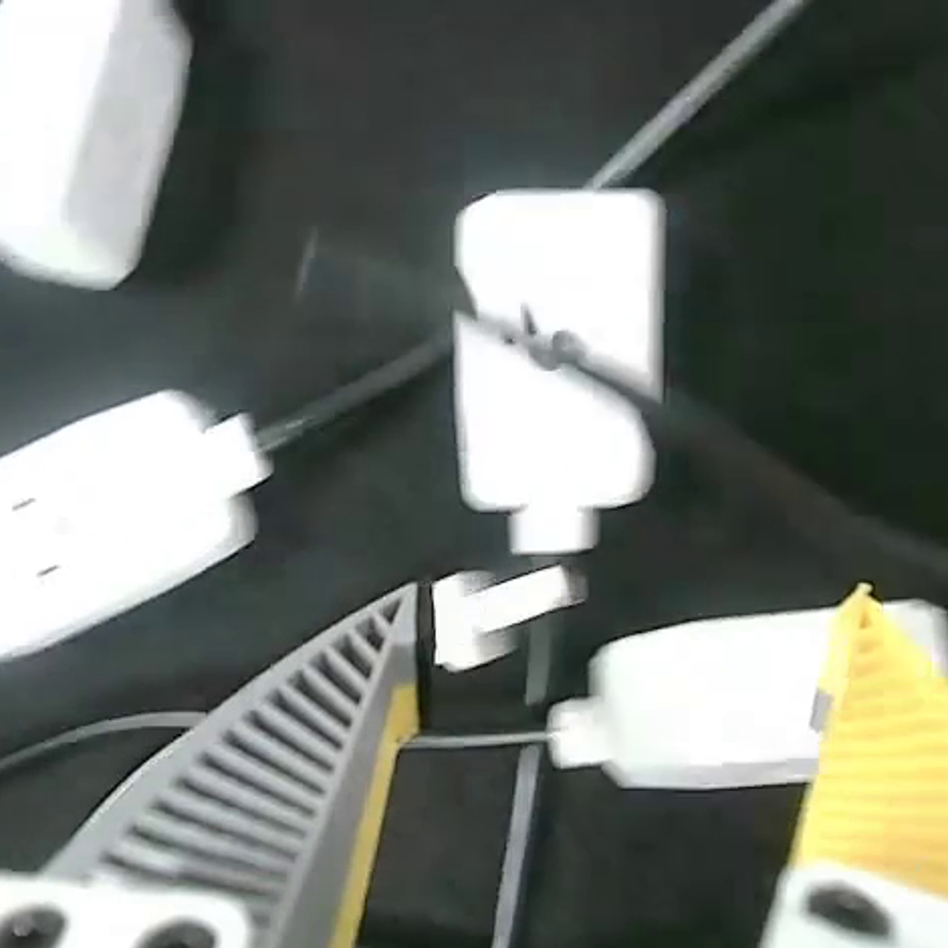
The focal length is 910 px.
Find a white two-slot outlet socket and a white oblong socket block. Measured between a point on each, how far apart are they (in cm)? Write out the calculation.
White two-slot outlet socket: at (73, 525), depth ~ 14.6 cm
White oblong socket block: at (708, 706), depth ~ 13.4 cm
Gap across the image ~ 10.1 cm
Depth gap = 14.6 - 13.4 = 1.2 cm
Distance = sqrt(gap across the image**2 + depth gap**2) = sqrt(10.1**2 + 1.2**2) = 10.2 cm
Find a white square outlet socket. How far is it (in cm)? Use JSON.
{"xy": [559, 305], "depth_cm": 13.9}
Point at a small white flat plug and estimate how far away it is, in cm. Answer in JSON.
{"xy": [497, 610], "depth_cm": 14.1}
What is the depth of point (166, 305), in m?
0.168
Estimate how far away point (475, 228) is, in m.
0.141
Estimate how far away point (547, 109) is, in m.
0.164
